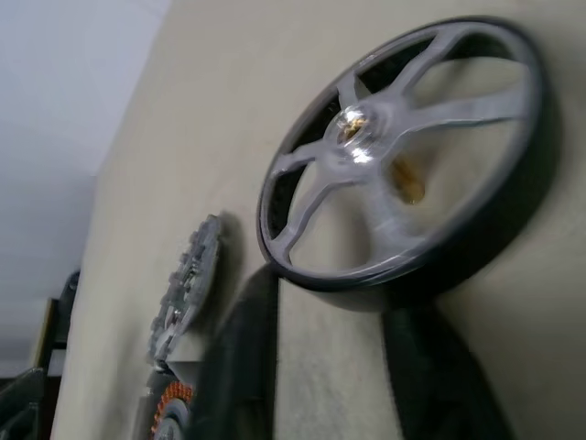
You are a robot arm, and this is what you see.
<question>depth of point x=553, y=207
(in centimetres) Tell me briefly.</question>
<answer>Roughly 8cm.</answer>
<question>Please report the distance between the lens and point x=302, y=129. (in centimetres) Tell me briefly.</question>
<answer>12cm from the camera.</answer>
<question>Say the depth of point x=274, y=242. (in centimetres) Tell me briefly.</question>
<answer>10cm or so.</answer>
